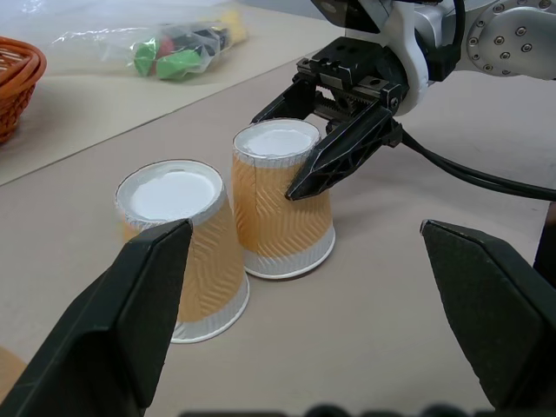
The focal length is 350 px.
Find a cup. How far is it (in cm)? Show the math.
Pixel: (287, 236)
Edge pixels: (269, 121), (293, 276)
Apparent size = √((293 - 269)² + (276 - 121)²) = 157 px
True size ≈ 9.9 cm
Depth = focal length × true size / apparent size = 350 × 9.9 / 157 = 22.1 cm
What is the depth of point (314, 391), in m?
0.172
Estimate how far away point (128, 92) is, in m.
0.439
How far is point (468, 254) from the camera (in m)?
0.079
